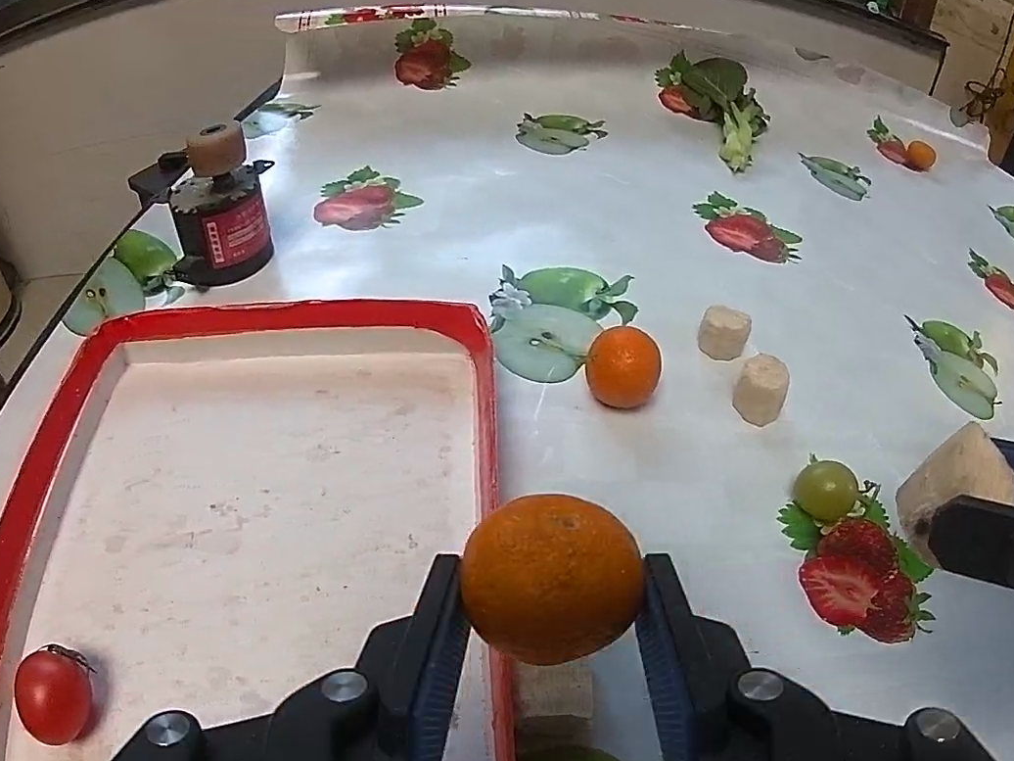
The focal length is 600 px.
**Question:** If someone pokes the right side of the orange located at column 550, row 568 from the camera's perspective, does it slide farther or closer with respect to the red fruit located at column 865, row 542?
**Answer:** farther

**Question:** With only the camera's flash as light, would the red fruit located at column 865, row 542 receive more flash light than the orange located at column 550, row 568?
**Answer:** no

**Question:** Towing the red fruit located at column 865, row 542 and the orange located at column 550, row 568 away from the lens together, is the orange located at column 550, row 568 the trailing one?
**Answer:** yes

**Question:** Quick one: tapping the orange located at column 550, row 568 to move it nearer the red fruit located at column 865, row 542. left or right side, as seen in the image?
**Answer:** left

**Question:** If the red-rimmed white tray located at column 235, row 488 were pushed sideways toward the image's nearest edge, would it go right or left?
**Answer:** left

